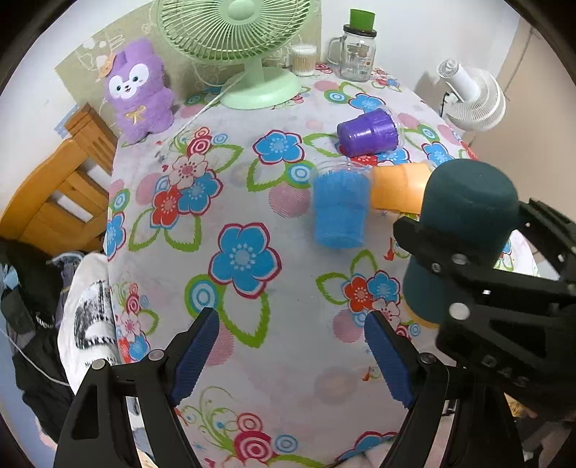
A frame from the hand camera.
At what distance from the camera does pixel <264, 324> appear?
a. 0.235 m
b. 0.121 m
a

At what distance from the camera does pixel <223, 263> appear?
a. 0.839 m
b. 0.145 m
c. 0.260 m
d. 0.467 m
c

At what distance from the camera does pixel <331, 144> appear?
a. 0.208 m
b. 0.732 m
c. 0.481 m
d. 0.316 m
d

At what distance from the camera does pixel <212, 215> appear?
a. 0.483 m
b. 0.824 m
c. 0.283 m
c

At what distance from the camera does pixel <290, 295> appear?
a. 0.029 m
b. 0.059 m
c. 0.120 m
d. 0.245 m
d

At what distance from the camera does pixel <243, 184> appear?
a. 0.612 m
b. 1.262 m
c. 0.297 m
c

